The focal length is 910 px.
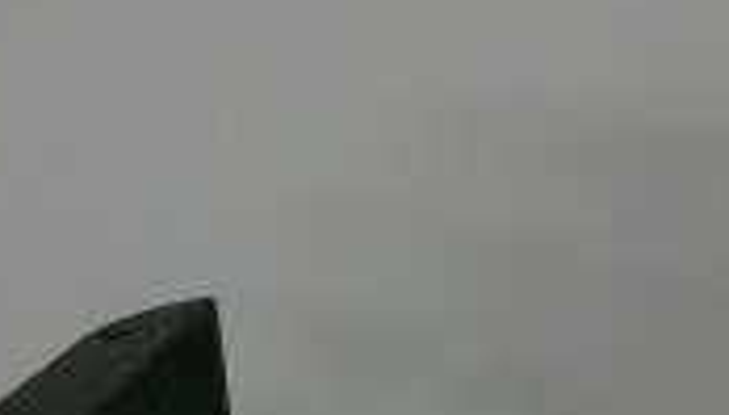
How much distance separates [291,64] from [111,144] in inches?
1.27

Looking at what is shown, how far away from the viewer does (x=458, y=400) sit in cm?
11.6

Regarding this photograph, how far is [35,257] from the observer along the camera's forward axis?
0.483 feet

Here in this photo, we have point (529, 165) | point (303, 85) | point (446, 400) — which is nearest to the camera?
point (446, 400)

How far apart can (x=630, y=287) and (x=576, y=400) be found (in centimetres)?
1.9

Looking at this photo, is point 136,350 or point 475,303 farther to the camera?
point 475,303

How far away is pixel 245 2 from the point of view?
0.180m

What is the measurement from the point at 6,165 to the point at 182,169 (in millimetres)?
29

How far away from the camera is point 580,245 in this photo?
0.128m

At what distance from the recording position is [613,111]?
0.144 m

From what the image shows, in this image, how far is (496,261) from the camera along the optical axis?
12.9 centimetres

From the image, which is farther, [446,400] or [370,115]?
[370,115]

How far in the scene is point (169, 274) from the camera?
0.459 ft

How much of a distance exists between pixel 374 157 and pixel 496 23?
0.121 feet

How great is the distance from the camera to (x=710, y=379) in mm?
110

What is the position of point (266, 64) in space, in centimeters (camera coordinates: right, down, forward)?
(-1.6, -2.4, 16.7)

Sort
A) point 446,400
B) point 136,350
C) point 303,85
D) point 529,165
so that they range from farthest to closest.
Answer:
point 303,85 > point 529,165 > point 446,400 > point 136,350

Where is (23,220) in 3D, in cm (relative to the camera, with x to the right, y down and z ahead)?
(-5.1, 0.2, 15.3)

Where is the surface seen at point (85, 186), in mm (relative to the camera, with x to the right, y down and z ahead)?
(-42, -3, 156)

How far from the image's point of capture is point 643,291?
0.397ft

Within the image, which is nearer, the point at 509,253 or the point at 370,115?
the point at 509,253

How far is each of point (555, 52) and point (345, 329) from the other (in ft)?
0.205
